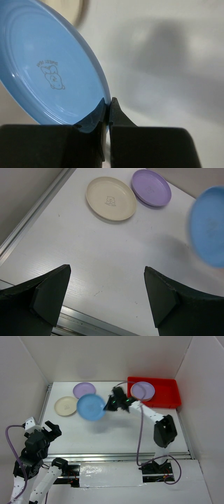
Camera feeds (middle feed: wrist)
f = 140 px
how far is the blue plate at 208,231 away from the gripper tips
About 12.6 inches from the blue plate at 208,231.
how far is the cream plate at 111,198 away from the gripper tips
About 17.5 inches from the cream plate at 111,198.
